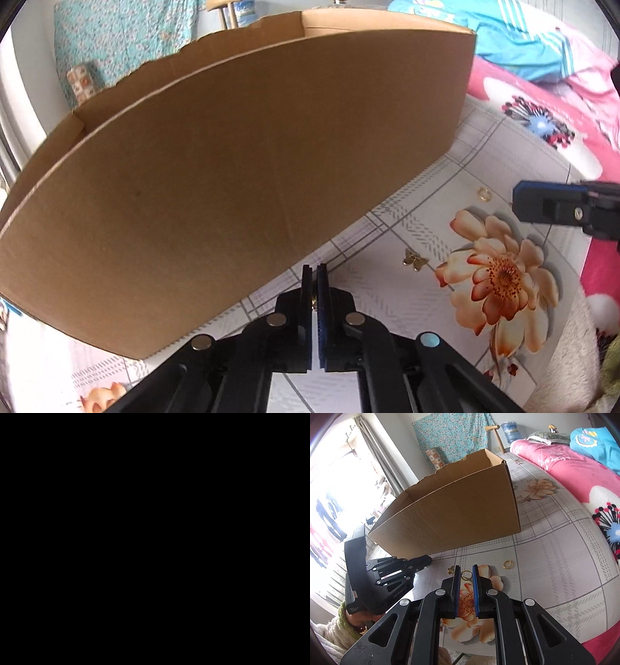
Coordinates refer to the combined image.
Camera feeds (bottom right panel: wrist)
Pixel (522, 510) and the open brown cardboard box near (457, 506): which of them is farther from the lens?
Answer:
Pixel (522, 510).
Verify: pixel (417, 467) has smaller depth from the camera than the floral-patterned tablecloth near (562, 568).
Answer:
No.
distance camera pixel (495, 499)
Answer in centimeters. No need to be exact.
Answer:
13 centimeters.
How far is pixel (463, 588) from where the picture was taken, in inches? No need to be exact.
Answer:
6 inches.
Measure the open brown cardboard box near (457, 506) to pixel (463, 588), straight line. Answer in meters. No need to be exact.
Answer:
0.11 meters.
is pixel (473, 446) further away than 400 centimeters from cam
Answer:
No.
